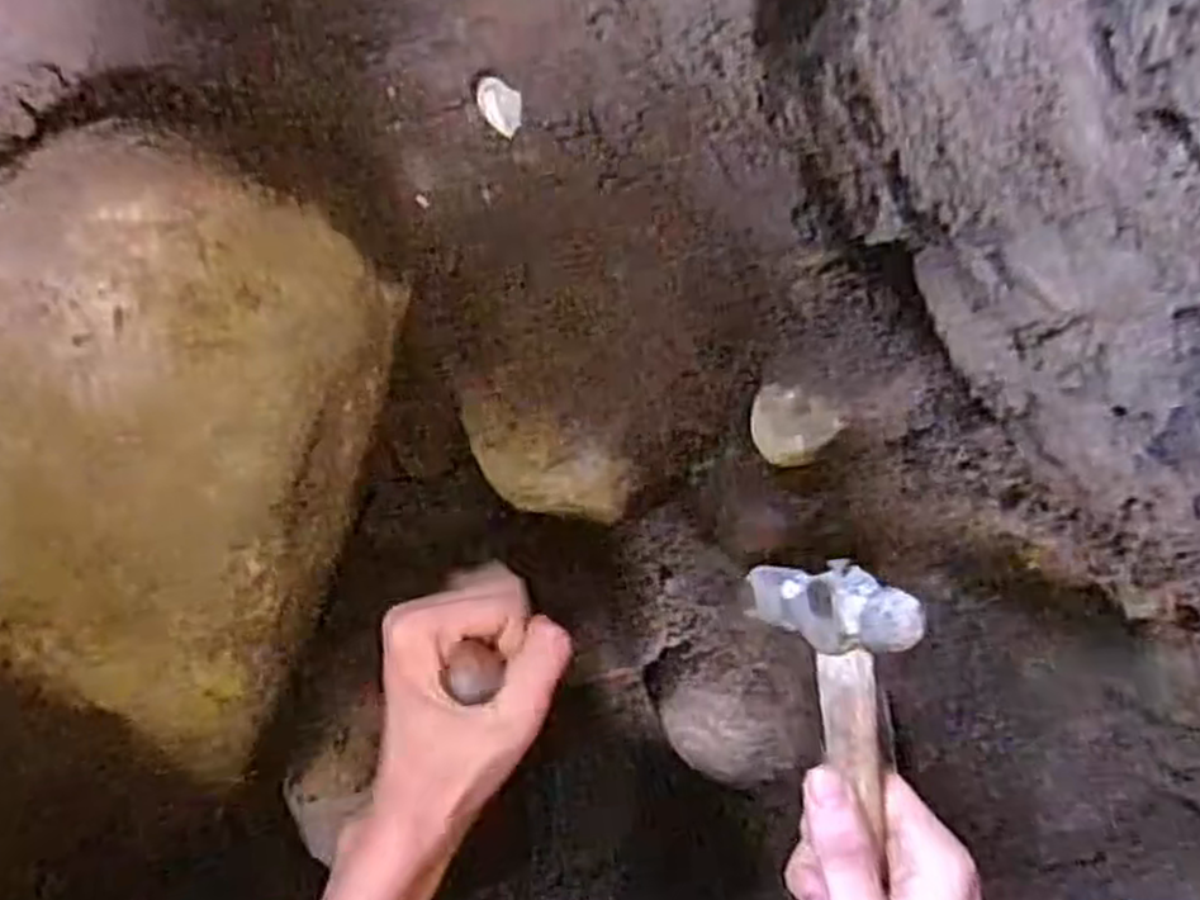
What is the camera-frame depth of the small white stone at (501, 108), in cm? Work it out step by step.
Edge pixels: (498, 76), (499, 137)
Actual span across the line of sight: about 3.3 cm
Apparent span = sqrt((499 - 498)^2 + (137 - 76)^2) = 61 px
Focal length: about 980 px
Depth = focal length * actual span / apparent span = 980 * 3.3 / 61 = 53.0 cm
